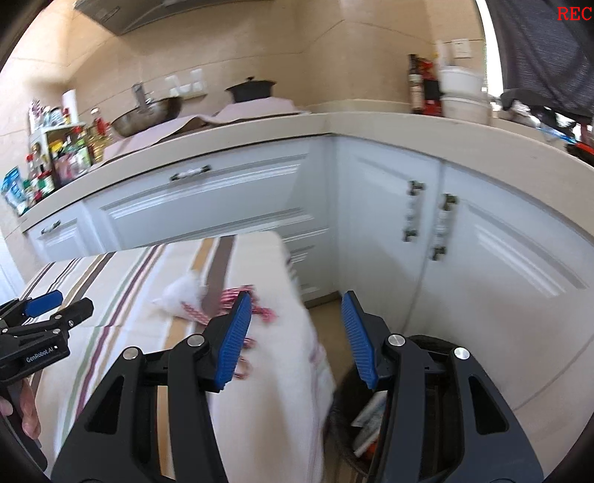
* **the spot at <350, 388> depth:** 12.4 in.
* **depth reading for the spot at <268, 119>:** 21.4 in.
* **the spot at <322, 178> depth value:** 27.3 in.
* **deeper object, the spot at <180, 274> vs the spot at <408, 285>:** The spot at <408, 285>.
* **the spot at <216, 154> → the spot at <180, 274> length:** 15.2 in.
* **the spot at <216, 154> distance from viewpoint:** 22.1 in.
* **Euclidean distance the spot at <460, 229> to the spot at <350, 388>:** 12.3 in.
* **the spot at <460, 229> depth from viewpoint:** 11.6 in.
